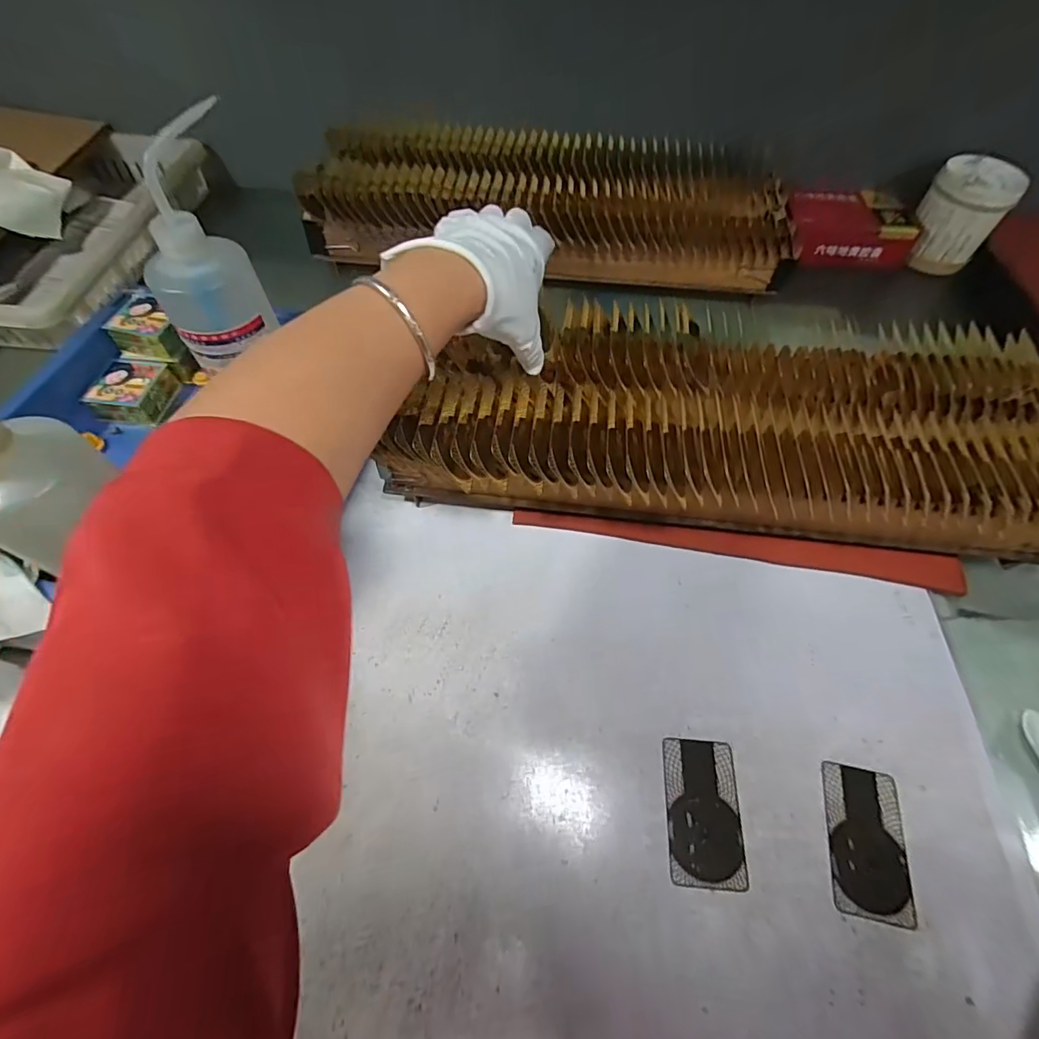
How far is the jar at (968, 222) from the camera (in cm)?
65.0
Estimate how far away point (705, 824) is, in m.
0.334
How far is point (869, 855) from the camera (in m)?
0.328
